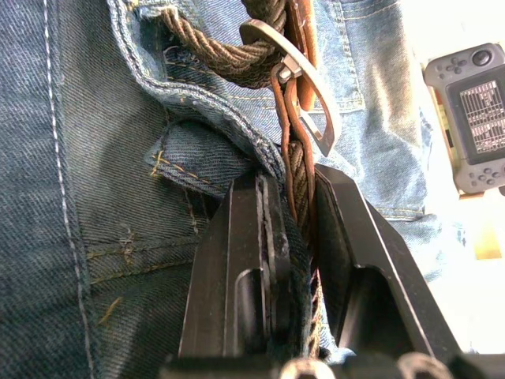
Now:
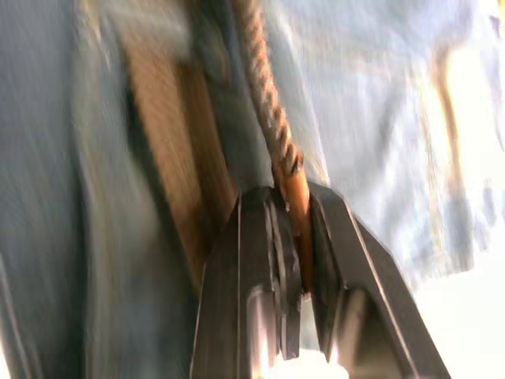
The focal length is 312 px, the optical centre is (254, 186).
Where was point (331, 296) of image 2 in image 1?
on the gripper
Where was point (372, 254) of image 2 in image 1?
on the gripper
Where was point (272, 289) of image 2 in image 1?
on the gripper
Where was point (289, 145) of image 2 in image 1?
moved
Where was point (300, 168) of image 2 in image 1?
moved
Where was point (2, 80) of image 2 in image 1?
out of view
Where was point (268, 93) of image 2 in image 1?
moved
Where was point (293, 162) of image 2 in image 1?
moved
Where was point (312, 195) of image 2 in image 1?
on the gripper
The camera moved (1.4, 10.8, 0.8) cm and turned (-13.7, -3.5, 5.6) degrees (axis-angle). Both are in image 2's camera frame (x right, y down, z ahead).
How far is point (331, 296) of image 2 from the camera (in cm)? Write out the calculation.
Match in image 1: it moves with the camera, so can't triangulate
Estimated depth ≈ 6.2 cm
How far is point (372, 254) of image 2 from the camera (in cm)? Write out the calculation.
Match in image 1: it moves with the camera, so can't triangulate
Estimated depth ≈ 6.4 cm
